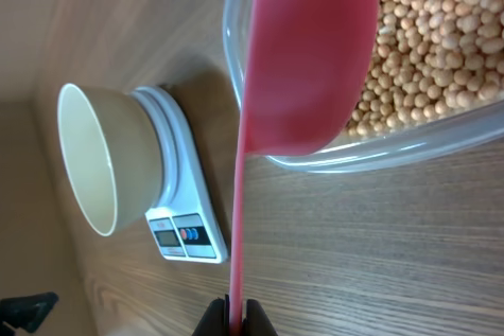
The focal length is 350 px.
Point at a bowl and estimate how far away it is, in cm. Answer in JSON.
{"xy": [110, 152], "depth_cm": 31.0}
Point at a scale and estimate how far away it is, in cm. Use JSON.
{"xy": [181, 218], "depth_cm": 40.5}
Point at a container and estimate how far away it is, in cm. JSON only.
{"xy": [446, 136], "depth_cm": 12.6}
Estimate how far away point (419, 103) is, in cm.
16.1
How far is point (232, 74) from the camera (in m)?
0.201
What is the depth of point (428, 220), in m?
0.208
